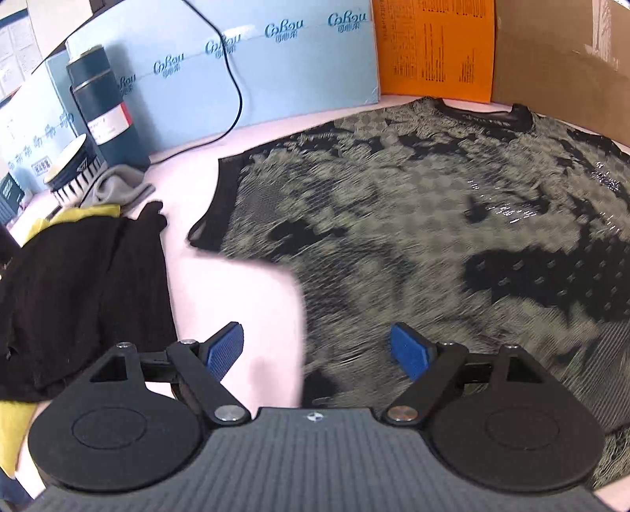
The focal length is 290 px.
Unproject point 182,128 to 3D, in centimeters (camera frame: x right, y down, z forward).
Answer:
(-20.5, -20.5, 39.5)

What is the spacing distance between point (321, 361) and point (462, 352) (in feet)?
0.288

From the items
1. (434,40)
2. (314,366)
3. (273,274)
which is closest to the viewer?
(314,366)

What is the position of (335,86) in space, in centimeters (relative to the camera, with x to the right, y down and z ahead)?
(2.7, -24.8, 37.0)

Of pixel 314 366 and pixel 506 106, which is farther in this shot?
pixel 506 106

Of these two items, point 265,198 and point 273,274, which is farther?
point 265,198

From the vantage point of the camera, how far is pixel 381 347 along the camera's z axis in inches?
6.31

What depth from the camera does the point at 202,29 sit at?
0.924 feet

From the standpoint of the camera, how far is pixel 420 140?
305mm

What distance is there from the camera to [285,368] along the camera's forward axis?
0.532ft

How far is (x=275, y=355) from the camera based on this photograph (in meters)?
0.169

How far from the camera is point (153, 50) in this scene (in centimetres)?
28.9

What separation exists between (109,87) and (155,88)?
75mm

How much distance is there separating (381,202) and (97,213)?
0.305m

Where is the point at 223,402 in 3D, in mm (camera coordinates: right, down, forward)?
(-23, 35, 67)

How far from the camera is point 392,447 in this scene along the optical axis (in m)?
0.051

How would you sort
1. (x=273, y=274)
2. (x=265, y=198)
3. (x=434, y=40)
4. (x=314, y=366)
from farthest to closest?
(x=434, y=40), (x=265, y=198), (x=273, y=274), (x=314, y=366)

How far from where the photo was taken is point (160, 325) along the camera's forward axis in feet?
0.624

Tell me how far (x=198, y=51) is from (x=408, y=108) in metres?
0.302

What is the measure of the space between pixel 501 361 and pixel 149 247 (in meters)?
0.273

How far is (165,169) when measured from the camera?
36.5cm

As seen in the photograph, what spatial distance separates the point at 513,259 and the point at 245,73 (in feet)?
1.265

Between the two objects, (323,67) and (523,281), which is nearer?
(523,281)
